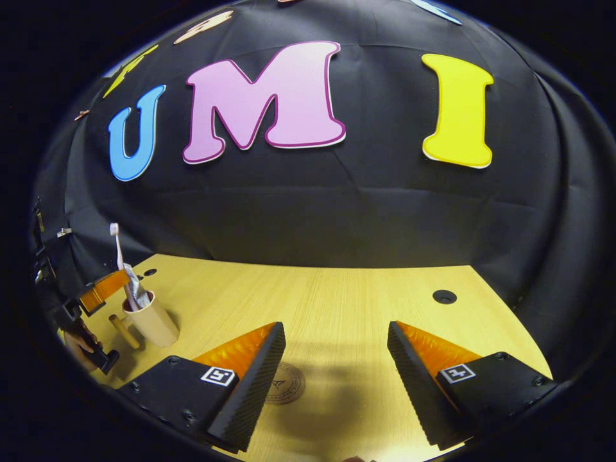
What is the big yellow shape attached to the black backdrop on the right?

A letter I

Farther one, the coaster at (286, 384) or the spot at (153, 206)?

spot at (153, 206)

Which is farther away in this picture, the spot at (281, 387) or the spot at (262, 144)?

spot at (262, 144)

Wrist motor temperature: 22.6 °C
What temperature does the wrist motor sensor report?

The wrist motor sensor reports 22.6 °C.

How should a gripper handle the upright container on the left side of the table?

Grip its sides gently and keep it upright

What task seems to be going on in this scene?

Robot grippers seem to be handling bathroom items, such as a toothbrush, at a cup on a table.

